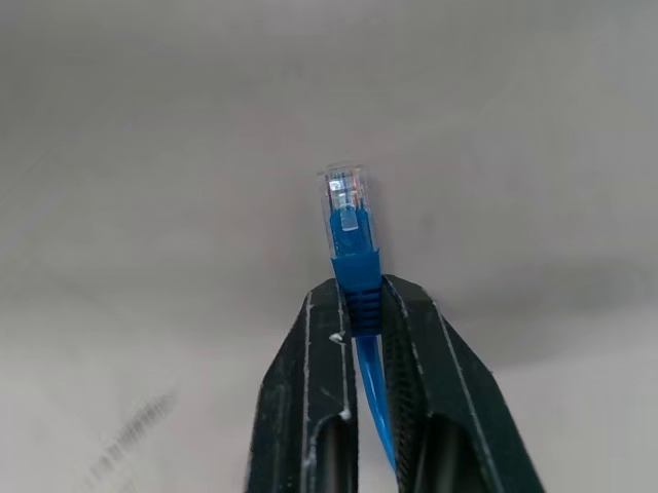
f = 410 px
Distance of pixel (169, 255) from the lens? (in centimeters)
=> 9.9 centimeters.
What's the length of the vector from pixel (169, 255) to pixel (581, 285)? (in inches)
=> 4.1 inches.
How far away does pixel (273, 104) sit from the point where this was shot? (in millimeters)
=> 96 millimeters.
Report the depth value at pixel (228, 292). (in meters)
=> 0.101 meters.
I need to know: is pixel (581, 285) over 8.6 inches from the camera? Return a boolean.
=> False
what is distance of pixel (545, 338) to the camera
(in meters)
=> 0.102 meters.
